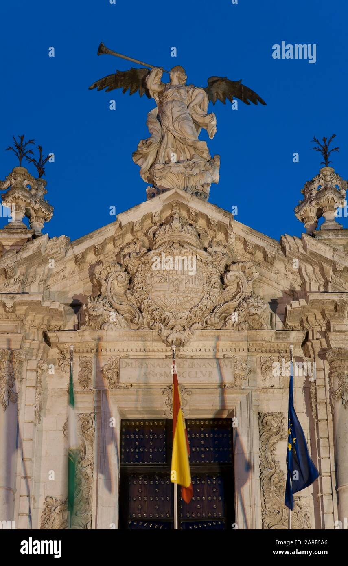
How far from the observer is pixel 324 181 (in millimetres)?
20422

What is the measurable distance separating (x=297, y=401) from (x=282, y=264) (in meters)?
2.55

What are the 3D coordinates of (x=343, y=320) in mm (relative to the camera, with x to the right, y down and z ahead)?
(2957, 656, 18766)

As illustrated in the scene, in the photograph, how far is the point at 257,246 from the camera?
19391mm

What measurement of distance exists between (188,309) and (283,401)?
7.58 ft

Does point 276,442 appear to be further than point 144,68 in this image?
No

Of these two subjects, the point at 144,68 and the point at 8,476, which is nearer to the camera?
the point at 8,476

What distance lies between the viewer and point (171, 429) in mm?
18750

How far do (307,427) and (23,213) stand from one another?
6.69m

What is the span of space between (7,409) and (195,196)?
5.14 m

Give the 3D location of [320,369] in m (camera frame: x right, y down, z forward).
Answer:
(2.54, 1.50, 18.72)

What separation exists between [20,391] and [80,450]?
4.73ft

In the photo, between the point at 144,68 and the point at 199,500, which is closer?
the point at 199,500

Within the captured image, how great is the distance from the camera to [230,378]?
61.0ft

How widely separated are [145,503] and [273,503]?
7.21 feet

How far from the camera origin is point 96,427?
18.4m

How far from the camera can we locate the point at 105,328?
61.9ft

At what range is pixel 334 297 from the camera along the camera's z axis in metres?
18.5

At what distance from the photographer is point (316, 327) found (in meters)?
18.9

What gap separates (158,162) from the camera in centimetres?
2075

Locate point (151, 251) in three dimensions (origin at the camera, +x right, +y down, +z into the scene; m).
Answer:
(-0.41, -0.56, 19.38)
